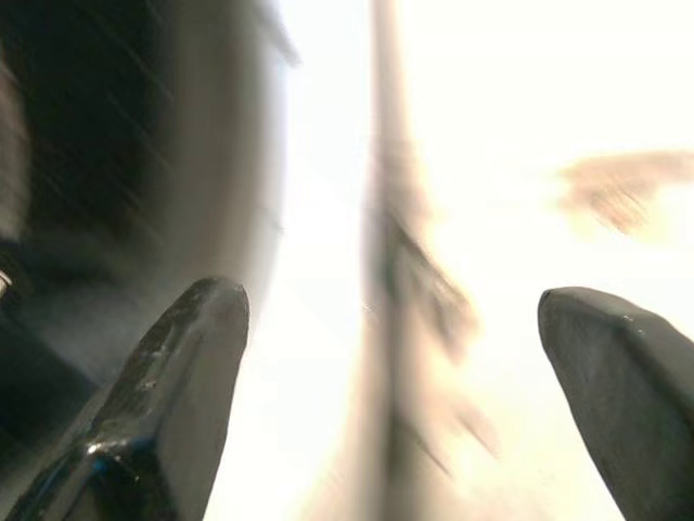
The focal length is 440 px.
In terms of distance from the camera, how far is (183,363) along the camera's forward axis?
0.212ft

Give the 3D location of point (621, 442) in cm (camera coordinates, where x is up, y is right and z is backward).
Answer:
(-2.9, 4.4, -7.1)

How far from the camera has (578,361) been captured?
0.274 ft

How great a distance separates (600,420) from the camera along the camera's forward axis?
0.077 metres

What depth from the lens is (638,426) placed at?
0.216 feet

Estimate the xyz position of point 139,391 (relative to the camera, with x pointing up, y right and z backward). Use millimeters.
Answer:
(-18, -29, -60)

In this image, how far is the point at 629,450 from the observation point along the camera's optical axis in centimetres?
6.9

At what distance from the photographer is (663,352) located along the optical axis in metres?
0.066

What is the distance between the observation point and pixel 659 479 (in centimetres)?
6.6

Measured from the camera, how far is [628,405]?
6.7 cm

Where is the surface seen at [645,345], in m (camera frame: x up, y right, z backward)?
(-0.013, 0.045, -0.067)

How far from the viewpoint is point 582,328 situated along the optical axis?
8.3 centimetres
